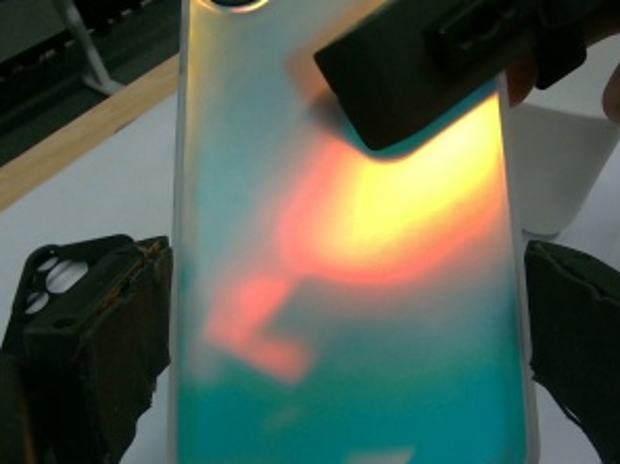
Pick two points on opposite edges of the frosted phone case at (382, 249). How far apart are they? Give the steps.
True size ≈ 6.9 cm
Edges: (178, 249), (512, 249)
Size in the image = 512 − 178 = 334 px
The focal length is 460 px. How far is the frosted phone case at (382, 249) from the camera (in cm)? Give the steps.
Distance from the camera = focal length × true size ÷ size in the image = 460 × 6.9 ÷ 334 = 9.5 cm
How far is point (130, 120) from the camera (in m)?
0.473
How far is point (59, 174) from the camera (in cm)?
39.3
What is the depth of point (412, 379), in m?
0.090
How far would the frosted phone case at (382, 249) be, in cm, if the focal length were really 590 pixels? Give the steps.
Distance from the camera = focal length × true size ÷ size in the image = 590 × 6.9 ÷ 334 = 12.2 cm
